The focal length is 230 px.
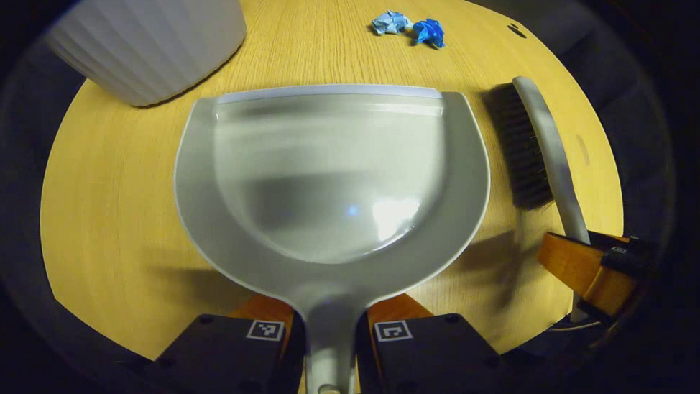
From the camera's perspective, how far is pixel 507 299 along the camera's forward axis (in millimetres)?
152

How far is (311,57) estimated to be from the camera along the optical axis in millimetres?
171

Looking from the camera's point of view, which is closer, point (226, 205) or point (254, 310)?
point (254, 310)

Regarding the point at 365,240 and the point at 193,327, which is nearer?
the point at 193,327

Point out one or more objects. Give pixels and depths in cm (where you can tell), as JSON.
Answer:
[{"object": "ribbed white garbage bin", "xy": [156, 29]}, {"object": "dustpan", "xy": [328, 172], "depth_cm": 14.4}, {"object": "counter", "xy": [106, 216]}]

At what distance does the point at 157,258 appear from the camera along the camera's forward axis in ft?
0.418

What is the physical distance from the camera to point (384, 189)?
146mm

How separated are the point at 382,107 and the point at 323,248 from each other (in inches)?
4.40

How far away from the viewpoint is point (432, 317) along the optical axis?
7.9cm

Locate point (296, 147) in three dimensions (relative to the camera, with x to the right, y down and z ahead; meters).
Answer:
(-0.034, -0.036, 0.143)

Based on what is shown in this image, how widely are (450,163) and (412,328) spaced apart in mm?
119

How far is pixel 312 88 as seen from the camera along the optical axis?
0.134 meters

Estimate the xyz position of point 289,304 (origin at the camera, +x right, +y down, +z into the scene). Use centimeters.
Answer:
(-2.8, 5.8, 9.6)

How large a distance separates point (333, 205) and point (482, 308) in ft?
0.522

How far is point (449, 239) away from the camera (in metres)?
0.122

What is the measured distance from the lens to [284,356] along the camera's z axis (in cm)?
6.0

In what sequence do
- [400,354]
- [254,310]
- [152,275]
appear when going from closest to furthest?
[400,354], [254,310], [152,275]
